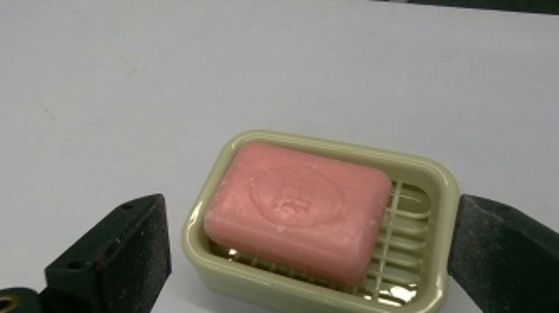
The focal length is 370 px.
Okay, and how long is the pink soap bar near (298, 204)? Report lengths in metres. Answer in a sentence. The maximum extent of the pink soap bar near (298, 204) is roughly 0.074 metres.
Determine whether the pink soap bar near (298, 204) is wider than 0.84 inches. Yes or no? Yes.
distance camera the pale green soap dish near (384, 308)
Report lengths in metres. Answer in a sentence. The pale green soap dish near (384, 308) lies at roughly 0.147 metres from the camera.
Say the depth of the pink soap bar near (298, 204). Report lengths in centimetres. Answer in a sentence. The camera sees the pink soap bar near (298, 204) at a depth of 16.1 centimetres.
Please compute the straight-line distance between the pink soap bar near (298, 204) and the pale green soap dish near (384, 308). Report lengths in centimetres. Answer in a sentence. Taking depth into account, the pink soap bar near (298, 204) and the pale green soap dish near (384, 308) are 5.6 centimetres apart.
